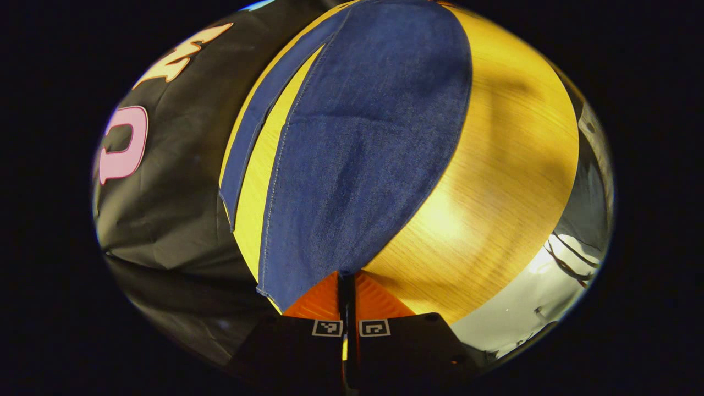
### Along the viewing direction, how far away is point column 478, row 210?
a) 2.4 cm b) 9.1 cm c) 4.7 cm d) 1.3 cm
b)

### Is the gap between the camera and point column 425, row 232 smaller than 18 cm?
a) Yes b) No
a)

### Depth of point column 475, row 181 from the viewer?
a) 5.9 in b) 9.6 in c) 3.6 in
c)

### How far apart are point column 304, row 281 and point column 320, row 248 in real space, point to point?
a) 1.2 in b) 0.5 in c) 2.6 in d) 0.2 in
c)

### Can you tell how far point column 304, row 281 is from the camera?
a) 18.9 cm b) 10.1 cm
a)

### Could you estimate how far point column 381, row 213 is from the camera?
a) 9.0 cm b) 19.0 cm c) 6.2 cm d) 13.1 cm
d)

